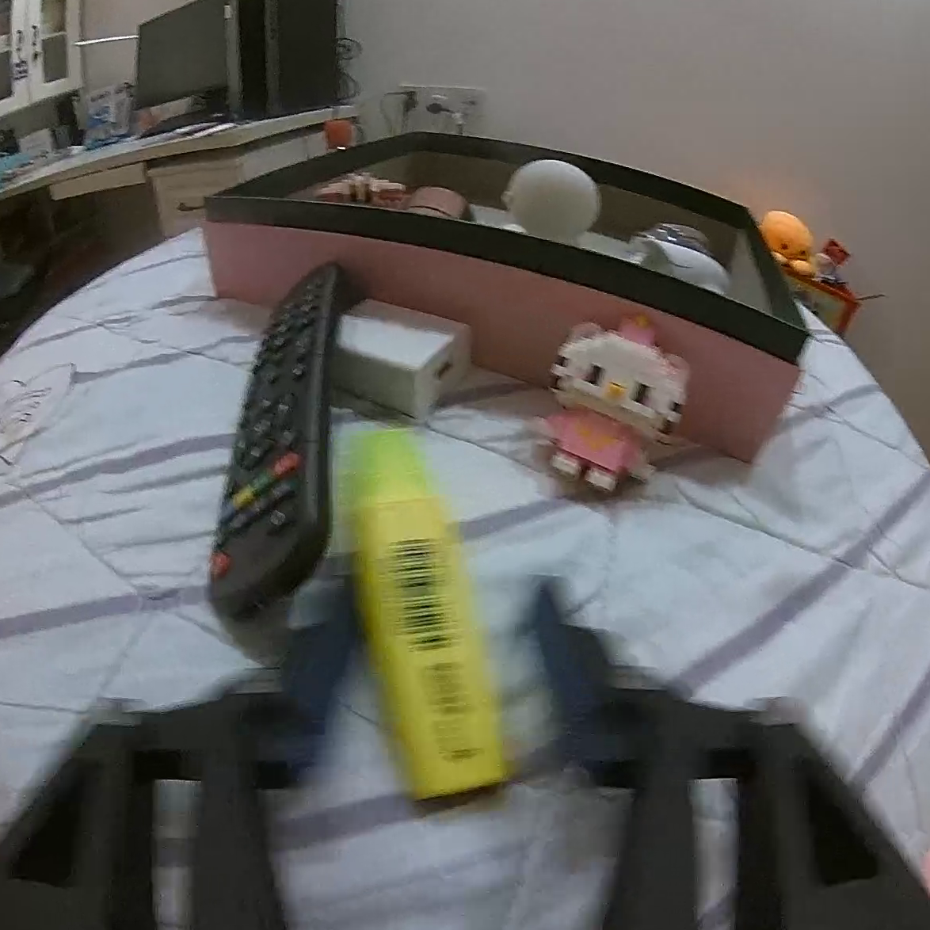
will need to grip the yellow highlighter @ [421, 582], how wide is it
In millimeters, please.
26 mm
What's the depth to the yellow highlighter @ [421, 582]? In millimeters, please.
102 mm
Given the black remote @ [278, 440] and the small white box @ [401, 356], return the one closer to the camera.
the black remote
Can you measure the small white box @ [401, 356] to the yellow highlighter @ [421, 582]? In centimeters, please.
8.6 cm
